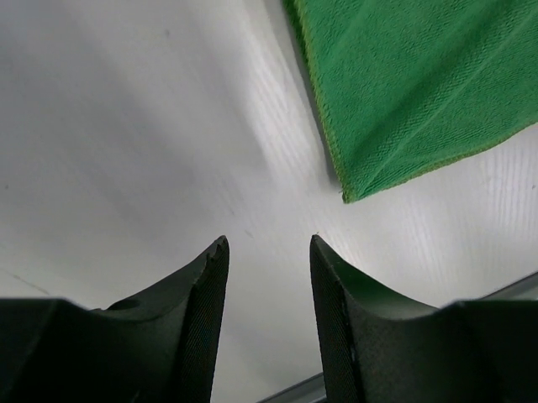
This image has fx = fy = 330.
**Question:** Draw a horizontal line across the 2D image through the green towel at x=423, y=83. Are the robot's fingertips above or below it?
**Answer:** below

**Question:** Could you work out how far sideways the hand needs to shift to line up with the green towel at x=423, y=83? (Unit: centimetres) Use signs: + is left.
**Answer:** -8

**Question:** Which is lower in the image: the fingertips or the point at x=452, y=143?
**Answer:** the fingertips

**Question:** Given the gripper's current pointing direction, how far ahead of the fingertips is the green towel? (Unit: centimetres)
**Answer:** 7

